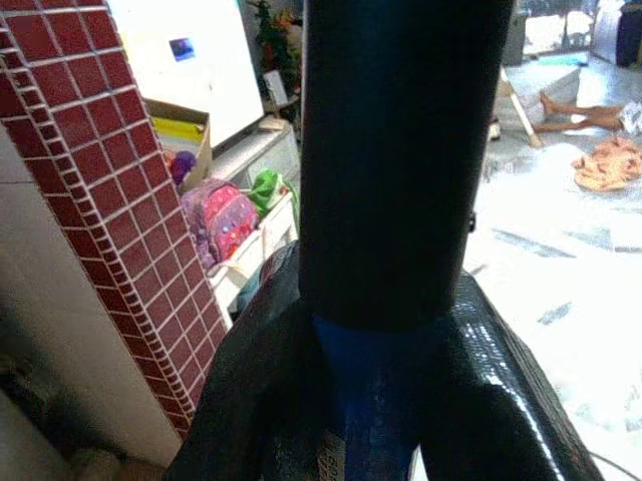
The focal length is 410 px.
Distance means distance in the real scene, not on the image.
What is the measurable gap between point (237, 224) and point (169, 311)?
33.5 cm

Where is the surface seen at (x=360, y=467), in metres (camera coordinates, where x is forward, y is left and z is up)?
(0.067, -0.006, -0.039)

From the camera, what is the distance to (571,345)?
1045 millimetres

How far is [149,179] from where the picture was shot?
0.620m

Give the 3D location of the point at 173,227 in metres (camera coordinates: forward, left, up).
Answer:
(0.670, 0.249, 0.008)

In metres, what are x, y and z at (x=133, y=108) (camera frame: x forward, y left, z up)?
(0.588, 0.276, 0.180)

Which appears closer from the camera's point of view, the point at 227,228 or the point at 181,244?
the point at 181,244

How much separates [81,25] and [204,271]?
0.419 metres

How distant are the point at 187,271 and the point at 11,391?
56.6cm

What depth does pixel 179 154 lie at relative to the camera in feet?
3.041

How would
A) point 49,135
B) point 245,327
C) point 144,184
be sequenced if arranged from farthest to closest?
point 144,184
point 49,135
point 245,327

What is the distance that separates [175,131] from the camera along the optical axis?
109.8 centimetres

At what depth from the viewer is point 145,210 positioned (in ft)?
2.009

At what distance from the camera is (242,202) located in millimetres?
1002

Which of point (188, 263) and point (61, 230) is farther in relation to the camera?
point (188, 263)

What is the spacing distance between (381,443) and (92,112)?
58.4cm

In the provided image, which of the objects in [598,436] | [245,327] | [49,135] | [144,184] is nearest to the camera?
[245,327]

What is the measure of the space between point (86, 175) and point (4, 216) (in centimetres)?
19.6

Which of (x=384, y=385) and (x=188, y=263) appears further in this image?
(x=188, y=263)

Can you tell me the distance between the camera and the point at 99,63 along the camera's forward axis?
53.2 cm

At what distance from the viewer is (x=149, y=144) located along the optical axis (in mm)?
619

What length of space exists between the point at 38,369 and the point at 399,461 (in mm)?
1074

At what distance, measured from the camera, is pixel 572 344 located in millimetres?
1047
